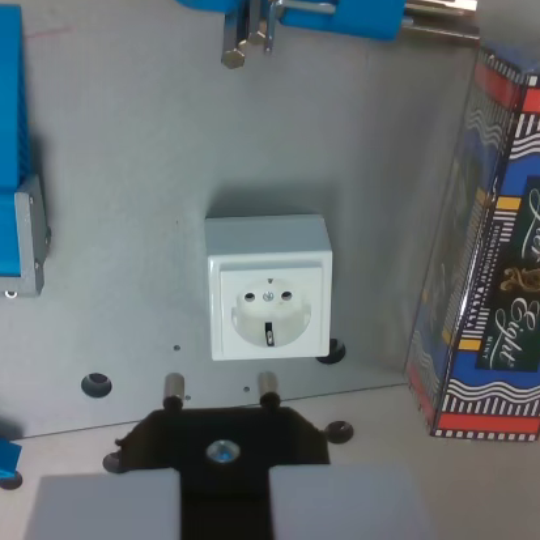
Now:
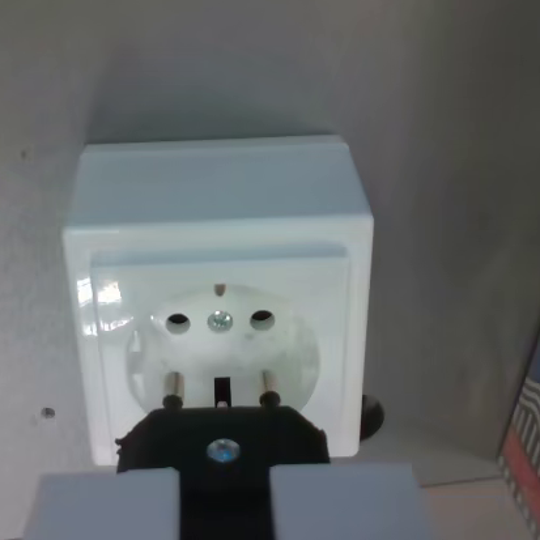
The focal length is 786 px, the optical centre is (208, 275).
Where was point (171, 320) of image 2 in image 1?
[246, 296]
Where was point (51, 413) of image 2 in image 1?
[178, 348]
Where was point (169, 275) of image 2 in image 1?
[250, 275]
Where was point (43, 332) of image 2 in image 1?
[179, 306]
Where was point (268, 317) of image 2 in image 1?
[289, 294]
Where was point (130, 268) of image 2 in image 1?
[233, 272]
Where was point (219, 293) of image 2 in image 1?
[269, 282]
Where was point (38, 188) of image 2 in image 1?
[183, 238]
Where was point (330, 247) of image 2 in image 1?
[314, 264]
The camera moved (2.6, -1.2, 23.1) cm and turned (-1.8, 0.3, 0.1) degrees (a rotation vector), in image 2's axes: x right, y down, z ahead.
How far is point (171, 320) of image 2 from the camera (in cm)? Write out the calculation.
Same point in image 1: (246, 296)
Lens distortion: small
With the camera's turn undone = (246, 296) rotated by (1.8, -0.3, -0.1) degrees = (242, 271)
Disparity in x = 242 − 171 = 71 px
Pixels from centre = 242 − 208 = 34 px
Depth = (focal length × move right − pixels from centre × move ahead) / disparity = (786 × 2.6 − 34 × 23.1) / 71 = (2043.6 − 785.4) / 71 = 1258.2 / 71 = 17.7 cm
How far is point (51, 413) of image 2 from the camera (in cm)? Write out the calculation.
Same point in image 1: (178, 348)
Lens distortion: small
With the camera's turn undone = (178, 348) rotated by (1.8, -0.3, -0.1) degrees = (174, 323)
Disparity in x = 174 − 51 = 123 px
Pixels from centre = 174 − 208 = -34 px
Depth = (focal length × move right − pixels from centre × move ahead) / disparity = (786 × 2.6 − (-34) × 23.1) / 123 = (2043.6 − (-785.4)) / 123 = 2829 / 123 = 23.0 cm
